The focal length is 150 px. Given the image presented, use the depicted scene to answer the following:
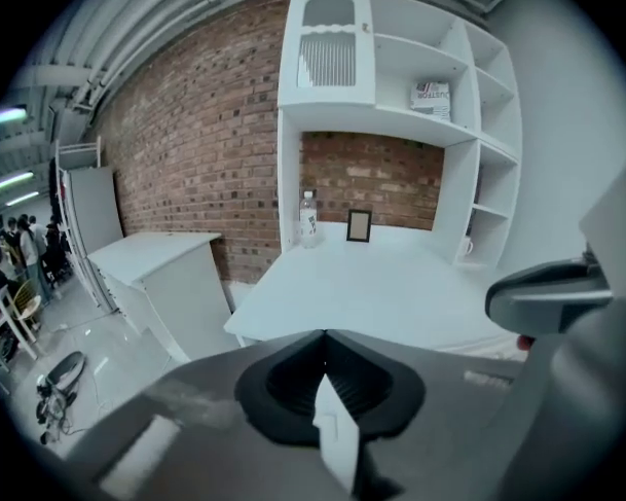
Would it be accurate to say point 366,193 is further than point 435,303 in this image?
Yes

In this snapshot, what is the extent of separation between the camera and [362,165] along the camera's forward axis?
25.52 inches

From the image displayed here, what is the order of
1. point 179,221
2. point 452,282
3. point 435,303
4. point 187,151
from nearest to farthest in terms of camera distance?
point 435,303, point 452,282, point 187,151, point 179,221

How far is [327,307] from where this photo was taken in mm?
315

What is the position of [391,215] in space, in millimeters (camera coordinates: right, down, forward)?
(393, -176, 717)

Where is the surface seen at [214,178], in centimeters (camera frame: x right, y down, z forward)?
(-57.8, -41.8, 77.2)

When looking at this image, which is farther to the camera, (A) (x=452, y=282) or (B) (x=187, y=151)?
(B) (x=187, y=151)

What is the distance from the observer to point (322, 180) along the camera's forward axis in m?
0.704

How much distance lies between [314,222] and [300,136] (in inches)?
17.28

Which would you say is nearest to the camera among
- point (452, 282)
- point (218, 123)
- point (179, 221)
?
point (452, 282)

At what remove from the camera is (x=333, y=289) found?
1.214 feet

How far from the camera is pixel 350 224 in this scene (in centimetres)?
68.5

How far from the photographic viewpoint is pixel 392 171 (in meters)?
0.635

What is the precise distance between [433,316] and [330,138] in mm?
771

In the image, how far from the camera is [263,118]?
617mm

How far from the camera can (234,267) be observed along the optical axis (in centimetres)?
98.6

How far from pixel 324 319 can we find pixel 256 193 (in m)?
0.737

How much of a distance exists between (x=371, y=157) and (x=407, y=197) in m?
0.260

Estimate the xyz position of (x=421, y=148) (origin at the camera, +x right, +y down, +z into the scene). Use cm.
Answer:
(51.8, -48.8, 56.2)

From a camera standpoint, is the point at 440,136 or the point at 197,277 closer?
the point at 440,136

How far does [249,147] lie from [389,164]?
0.703m

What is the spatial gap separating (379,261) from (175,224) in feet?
4.438

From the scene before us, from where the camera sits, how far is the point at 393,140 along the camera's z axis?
575 millimetres
